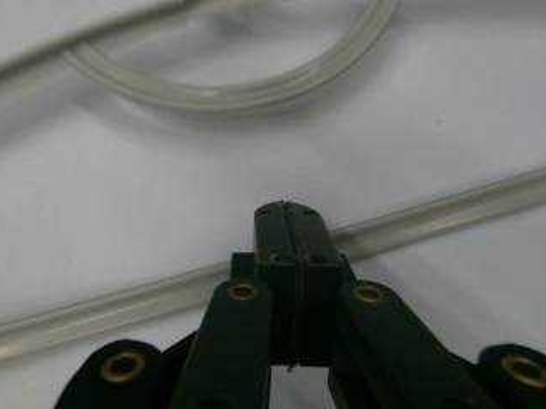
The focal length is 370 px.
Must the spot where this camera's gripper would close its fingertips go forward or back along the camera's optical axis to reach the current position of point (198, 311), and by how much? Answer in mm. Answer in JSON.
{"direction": "back", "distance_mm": 19}

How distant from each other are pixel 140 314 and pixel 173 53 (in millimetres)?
102

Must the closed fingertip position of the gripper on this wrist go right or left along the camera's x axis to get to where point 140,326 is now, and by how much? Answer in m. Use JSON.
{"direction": "left", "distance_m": 0.034}

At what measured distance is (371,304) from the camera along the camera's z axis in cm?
6.6

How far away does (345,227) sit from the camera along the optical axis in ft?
0.400

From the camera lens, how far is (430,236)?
122 mm

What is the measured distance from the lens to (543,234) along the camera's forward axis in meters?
0.123

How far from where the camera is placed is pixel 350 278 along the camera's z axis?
0.078 meters

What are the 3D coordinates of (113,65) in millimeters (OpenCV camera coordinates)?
(-61, -53, 137)

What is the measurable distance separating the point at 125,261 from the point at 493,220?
0.119 m

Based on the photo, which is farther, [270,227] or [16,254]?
[16,254]

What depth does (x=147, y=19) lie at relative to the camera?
0.147 metres

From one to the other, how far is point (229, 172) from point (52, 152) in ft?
0.214

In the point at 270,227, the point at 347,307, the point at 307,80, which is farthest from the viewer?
the point at 307,80

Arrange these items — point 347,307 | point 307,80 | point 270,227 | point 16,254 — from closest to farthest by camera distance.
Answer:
1. point 347,307
2. point 270,227
3. point 16,254
4. point 307,80

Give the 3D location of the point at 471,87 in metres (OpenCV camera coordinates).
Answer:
(0.074, -0.043, 0.143)

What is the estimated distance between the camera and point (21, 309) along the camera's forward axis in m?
0.109

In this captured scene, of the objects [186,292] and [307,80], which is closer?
[186,292]

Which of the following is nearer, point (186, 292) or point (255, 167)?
point (186, 292)

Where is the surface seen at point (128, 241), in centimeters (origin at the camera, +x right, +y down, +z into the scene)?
(-4.7, 1.2, 11.8)

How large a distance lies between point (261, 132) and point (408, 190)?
0.177 ft

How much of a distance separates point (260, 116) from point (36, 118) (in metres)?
0.084

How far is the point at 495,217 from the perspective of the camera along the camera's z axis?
0.409 feet

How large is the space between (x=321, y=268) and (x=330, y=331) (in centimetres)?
1.3

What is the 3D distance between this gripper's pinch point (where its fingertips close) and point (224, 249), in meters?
0.019

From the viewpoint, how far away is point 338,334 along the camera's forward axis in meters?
0.071

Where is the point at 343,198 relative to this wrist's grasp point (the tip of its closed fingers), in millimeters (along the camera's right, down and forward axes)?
(23, -8, 13)
